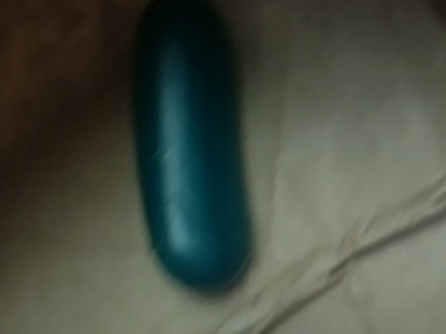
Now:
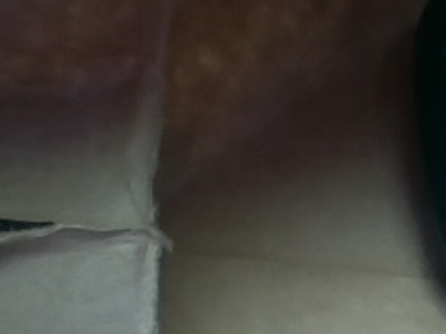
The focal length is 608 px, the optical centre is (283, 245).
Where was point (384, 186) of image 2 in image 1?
[123, 178]
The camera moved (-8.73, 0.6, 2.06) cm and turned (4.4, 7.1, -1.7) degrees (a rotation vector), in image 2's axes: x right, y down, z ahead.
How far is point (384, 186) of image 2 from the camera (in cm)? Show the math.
Same point in image 1: (123, 178)
Lens distortion: small
Corrected for the turn = (123, 178) rotated by (-4.4, -7.1, 1.7) degrees = (42, 217)
Shift in x = 42 − 384 = -342 px
Pixels from centre = 42 − 283 = -241 px
Depth = (focal length × move right − pixels from centre × move ahead) ÷ shift = (608 × (-8.73) − (-241) × 2.06) ÷ (-342) = (-5307.84 − (-496.46)) ÷ (-342) = -4811.38 ÷ (-342) = 14.1 cm
